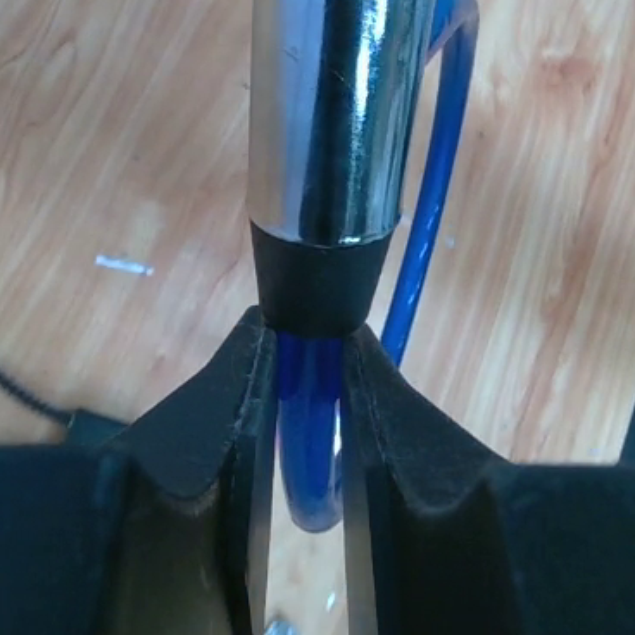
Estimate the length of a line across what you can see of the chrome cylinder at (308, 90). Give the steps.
True size: about 2.3 cm
Opposite edges: (250, 86), (416, 98)
Size in pixels = sqrt((416 - 250)^2 + (98 - 86)^2) = 166 px
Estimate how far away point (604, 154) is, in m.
0.45
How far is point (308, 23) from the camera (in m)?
0.10
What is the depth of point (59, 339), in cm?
33.0
